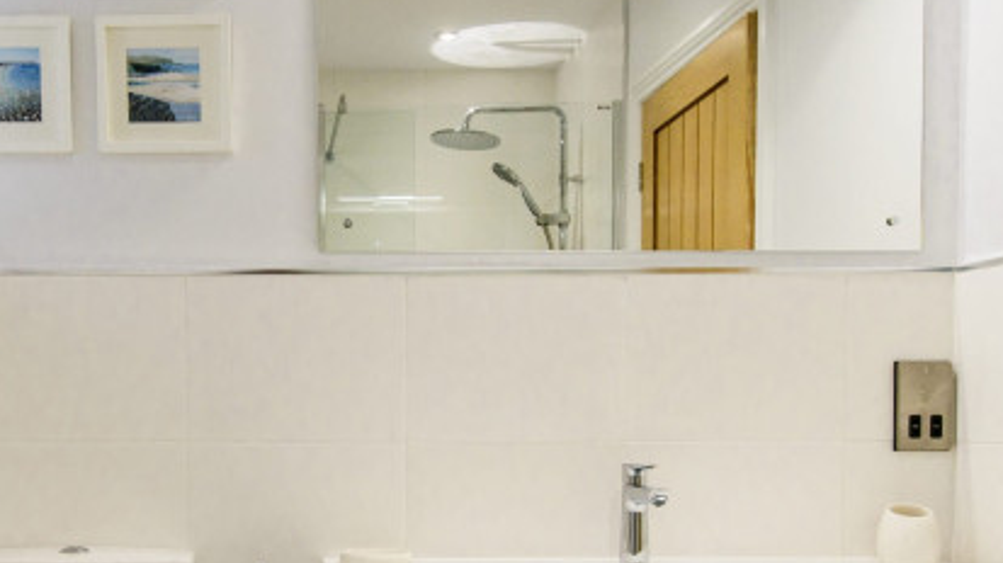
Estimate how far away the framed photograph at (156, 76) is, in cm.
196.3
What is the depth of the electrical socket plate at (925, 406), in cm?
196.7
